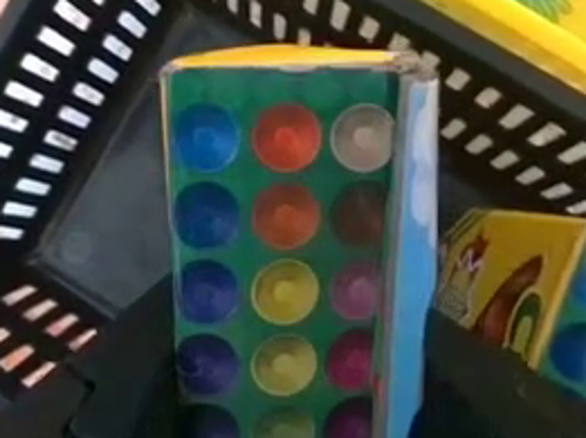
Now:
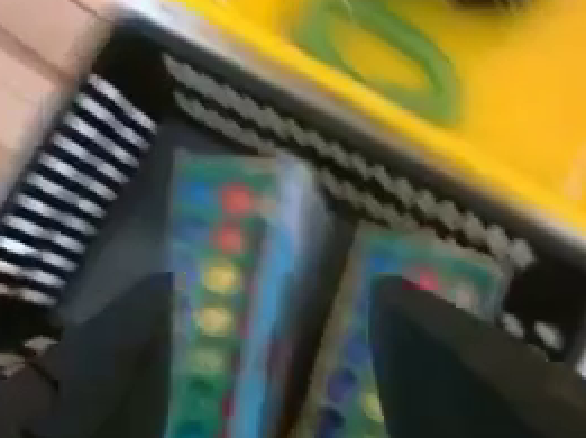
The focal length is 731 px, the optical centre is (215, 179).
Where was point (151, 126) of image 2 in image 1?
[156, 10]
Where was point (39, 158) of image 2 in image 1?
[13, 57]
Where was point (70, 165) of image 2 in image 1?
[53, 64]
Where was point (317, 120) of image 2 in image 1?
[402, 7]
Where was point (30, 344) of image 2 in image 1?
[8, 299]
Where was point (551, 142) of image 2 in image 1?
out of view
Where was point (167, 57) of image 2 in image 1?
out of view
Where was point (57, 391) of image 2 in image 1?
on the gripper
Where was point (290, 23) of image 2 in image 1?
out of view
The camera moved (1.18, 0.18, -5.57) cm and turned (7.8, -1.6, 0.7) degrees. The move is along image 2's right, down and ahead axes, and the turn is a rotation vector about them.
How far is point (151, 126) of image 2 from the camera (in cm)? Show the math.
Match in image 1: (156, 10)
Lens distortion: small
Without the rotation = (156, 10) rotated by (-7.8, 1.6, -0.7) degrees = (176, 113)
Parallax in x = 176 - 151 = 25 px
Pixels from centre = 176 - 215 = -39 px
Depth = (focal length * move right - pixels from centre * move ahead) / parallax = (731 * 1.18 - (-39) * (-5.57)) / 25 = (862.58 - 217.23) / 25 = 645.35 / 25 = 25.8 cm
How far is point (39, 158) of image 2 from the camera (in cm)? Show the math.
Match in image 1: (13, 57)
Lens distortion: small
Without the rotation = (13, 57) rotated by (-7.8, 1.6, -0.7) degrees = (36, 160)
Parallax in x = 36 - 39 = -3 px, too small to triangulate
Estimated depth ~ 21.4 cm
